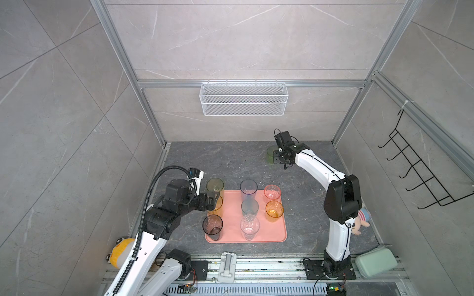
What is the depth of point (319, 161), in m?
0.617
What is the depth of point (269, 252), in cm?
79.8
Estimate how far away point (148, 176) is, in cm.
109.6
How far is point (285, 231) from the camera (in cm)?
84.5
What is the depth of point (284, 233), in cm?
84.0
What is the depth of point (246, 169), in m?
1.091
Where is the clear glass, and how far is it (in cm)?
(249, 227), 86.1 cm
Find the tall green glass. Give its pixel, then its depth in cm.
(217, 184), 88.4 cm
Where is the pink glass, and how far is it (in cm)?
(272, 192), 95.7 cm
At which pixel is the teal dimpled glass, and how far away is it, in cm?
(249, 206), 89.7 cm
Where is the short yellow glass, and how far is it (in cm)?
(274, 210), 90.8 cm
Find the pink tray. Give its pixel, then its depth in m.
(261, 219), 0.910 m
